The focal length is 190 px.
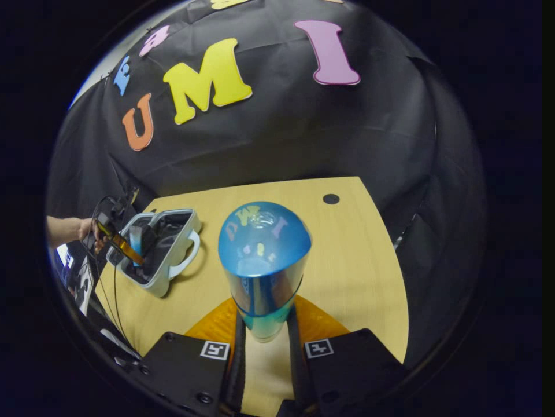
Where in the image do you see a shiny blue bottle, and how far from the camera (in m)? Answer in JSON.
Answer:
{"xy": [265, 258], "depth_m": 0.061}

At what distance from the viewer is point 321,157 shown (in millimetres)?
684

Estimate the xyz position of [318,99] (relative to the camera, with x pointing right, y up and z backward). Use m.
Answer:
(0.141, 0.412, -0.529)

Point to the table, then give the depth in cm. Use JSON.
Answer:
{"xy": [358, 261], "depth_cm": 40.9}

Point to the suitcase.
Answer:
(166, 252)

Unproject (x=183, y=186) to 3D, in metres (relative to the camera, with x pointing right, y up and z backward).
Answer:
(-0.444, 0.131, -0.826)

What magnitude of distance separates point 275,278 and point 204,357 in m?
0.055

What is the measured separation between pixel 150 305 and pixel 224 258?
1.732ft

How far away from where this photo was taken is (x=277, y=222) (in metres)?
0.070

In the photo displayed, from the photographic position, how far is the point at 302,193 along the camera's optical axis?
0.687m

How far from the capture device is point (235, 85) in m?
0.508

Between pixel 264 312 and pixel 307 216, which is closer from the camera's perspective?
pixel 264 312

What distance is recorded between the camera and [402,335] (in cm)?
23.2

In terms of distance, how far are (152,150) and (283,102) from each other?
1.980 ft

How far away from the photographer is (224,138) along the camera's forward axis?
0.652 metres

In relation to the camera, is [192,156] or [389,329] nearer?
[389,329]

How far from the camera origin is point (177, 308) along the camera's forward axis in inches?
14.24

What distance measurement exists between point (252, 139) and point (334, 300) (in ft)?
2.046

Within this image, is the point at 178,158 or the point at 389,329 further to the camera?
the point at 178,158

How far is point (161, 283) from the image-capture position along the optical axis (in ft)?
1.230
